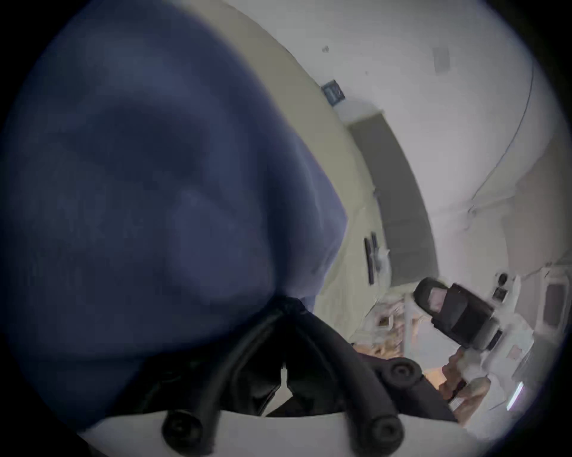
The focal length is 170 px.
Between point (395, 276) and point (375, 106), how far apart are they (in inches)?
46.52

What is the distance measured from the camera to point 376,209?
0.786 metres

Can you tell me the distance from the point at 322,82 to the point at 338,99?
18.7cm

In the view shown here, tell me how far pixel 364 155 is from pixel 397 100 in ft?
2.004

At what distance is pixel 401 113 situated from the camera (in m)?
0.942

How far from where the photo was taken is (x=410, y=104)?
836 mm

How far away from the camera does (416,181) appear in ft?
2.396

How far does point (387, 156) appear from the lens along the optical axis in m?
0.847

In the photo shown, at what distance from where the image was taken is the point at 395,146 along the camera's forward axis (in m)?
0.824

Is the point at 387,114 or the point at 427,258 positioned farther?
the point at 387,114

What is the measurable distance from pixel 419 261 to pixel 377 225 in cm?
30.9

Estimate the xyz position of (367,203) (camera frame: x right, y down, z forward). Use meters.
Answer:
(0.311, -0.097, 0.599)

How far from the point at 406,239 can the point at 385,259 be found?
0.192 metres

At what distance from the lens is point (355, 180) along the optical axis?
530 millimetres

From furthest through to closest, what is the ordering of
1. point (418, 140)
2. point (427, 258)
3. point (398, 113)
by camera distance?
point (418, 140)
point (398, 113)
point (427, 258)

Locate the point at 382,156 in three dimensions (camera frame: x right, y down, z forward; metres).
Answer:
(0.592, -0.450, 0.866)

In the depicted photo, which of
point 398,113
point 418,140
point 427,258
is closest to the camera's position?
point 427,258

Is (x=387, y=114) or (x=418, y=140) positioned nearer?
(x=387, y=114)

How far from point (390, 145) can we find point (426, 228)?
550mm

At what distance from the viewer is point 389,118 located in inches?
40.07

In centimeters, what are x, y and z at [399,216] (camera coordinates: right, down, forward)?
(60.3, -6.6, 76.7)

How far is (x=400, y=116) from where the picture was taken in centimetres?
97.3

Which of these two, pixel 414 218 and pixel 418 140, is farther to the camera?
pixel 418 140
